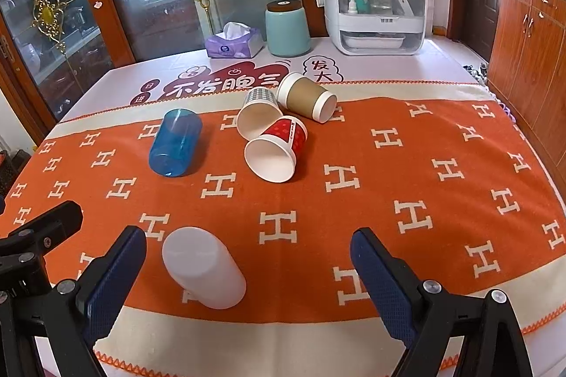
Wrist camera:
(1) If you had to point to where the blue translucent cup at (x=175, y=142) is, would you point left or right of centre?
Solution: left
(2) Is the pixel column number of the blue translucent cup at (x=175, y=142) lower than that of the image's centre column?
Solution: yes
